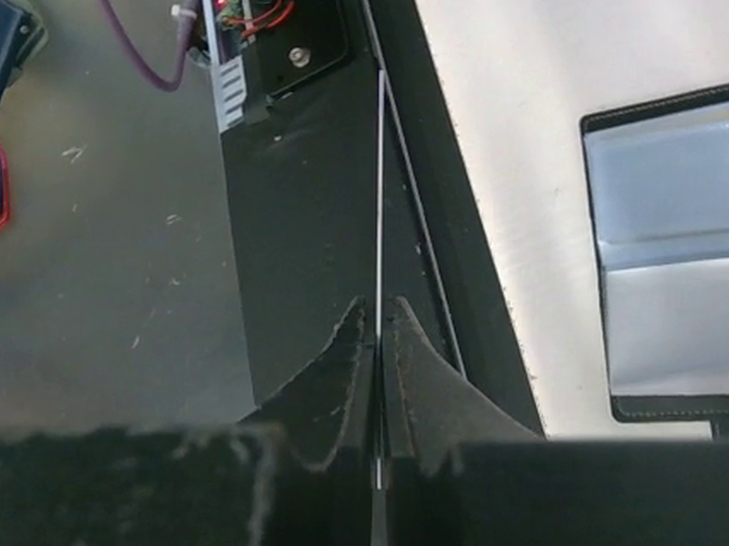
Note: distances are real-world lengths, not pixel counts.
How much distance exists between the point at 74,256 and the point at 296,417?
0.49 meters

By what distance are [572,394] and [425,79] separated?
20.7 cm

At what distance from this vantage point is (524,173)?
360 millimetres

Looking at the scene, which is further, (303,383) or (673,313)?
(673,313)

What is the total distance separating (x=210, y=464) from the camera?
0.03 m

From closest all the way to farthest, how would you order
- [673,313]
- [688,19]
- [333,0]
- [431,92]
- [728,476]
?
1. [728,476]
2. [673,313]
3. [688,19]
4. [431,92]
5. [333,0]

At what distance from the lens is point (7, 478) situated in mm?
33

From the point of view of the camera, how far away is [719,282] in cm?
29.4

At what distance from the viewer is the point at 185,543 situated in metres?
0.03

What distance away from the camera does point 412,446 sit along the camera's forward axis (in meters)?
0.07

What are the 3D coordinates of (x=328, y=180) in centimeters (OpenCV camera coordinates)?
(-2.2, -5.9, 42.0)

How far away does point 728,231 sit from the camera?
0.29 meters

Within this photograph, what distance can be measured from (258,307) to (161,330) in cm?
8.4

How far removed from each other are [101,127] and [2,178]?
0.381 ft

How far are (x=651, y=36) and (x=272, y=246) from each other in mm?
254

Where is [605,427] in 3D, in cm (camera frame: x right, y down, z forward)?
(11.4, 7.3, 31.6)

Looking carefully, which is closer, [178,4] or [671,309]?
[671,309]

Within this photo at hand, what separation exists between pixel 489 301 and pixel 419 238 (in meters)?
0.06

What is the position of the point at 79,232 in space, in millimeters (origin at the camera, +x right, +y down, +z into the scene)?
(-224, -32, 529)

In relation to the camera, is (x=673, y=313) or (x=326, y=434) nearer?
(x=326, y=434)

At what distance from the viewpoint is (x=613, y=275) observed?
0.32 m

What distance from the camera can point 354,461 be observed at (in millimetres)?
60

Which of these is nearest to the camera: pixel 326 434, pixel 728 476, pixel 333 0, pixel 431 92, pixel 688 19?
pixel 728 476
